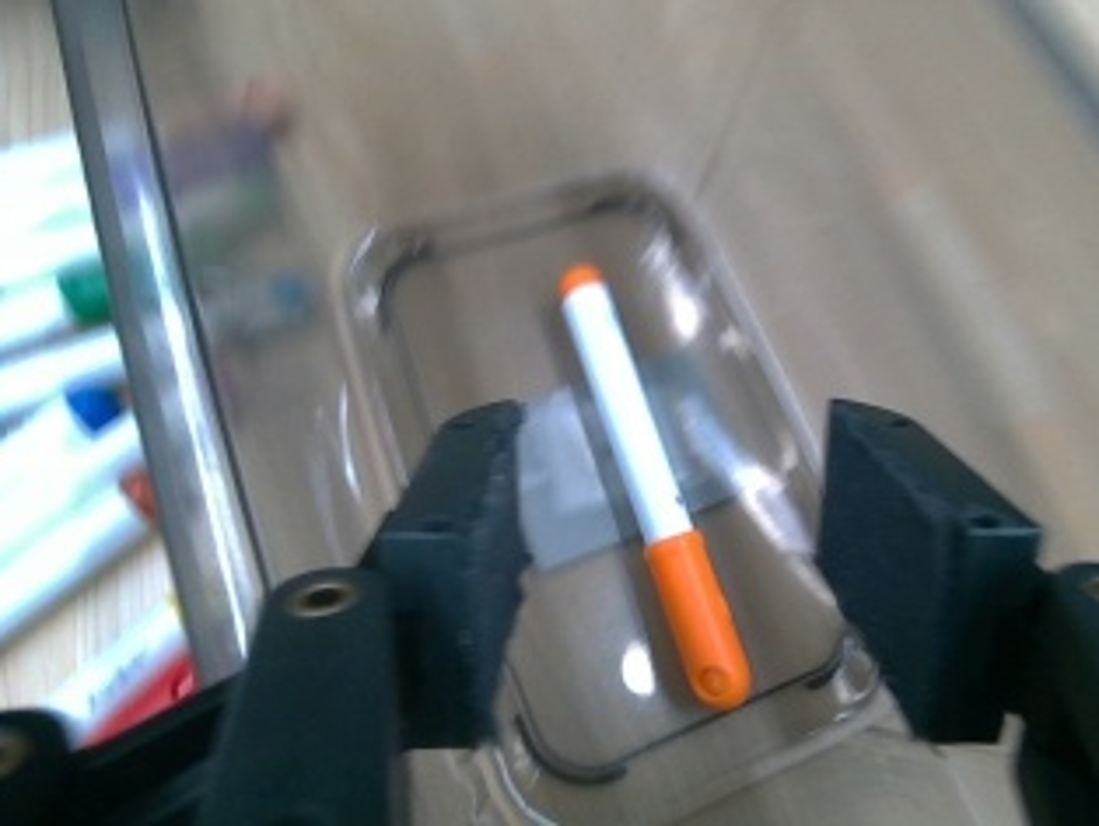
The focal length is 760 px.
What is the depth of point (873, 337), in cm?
26.2
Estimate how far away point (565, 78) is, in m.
0.286
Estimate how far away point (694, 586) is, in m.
0.211
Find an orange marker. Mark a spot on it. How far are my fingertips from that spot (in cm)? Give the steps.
Where the fingertips would meet: pixel (667, 451), depth ≈ 11.2 cm
Orange marker: pixel (638, 460), depth ≈ 22.1 cm
Ahead = object depth - fingertip depth = 22.1 - 11.2 = 10.9 cm
Right of the fingertips ≈ 0.0 cm
Down from the fingertips ≈ 0.9 cm
Straight-line distance = √(ahead² + right² + down²) = √(10.9² + 0.0² + 0.9²) = 10.9 cm
